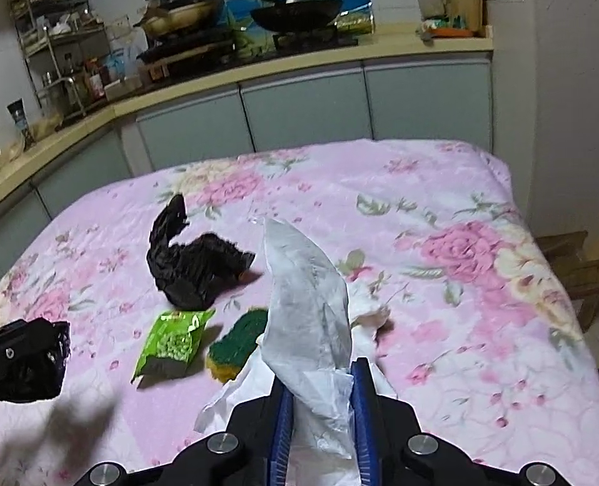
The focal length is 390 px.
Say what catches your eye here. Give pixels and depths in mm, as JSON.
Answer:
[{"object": "white plastic bag", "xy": [311, 331], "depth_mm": 109}]

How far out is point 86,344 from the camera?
0.29 metres

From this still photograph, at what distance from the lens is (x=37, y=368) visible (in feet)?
0.59

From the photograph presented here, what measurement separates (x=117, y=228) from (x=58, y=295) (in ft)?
0.41

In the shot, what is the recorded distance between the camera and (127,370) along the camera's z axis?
0.26 metres

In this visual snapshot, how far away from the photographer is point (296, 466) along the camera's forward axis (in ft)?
0.34

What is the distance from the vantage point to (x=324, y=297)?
4.53 inches

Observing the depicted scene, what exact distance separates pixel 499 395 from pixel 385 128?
3.341ft

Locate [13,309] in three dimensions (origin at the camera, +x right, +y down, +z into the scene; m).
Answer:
(-0.344, 0.069, 0.362)

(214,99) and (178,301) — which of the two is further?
(214,99)

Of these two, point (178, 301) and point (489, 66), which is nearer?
point (178, 301)

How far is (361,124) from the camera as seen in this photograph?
108.9 cm

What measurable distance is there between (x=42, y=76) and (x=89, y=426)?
150.2 cm

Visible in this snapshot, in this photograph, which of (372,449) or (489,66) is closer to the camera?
(372,449)

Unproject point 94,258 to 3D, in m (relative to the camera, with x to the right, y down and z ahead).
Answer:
(-0.242, 0.014, 0.407)

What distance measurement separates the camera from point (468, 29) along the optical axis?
94.3cm

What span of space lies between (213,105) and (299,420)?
1.12 meters

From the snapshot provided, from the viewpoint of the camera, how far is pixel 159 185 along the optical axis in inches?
21.01
